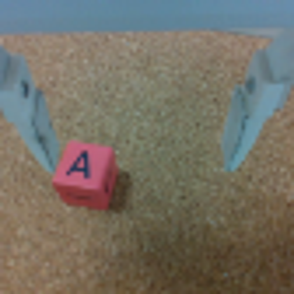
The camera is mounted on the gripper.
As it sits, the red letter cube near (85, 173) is 3.5 centimetres tall.
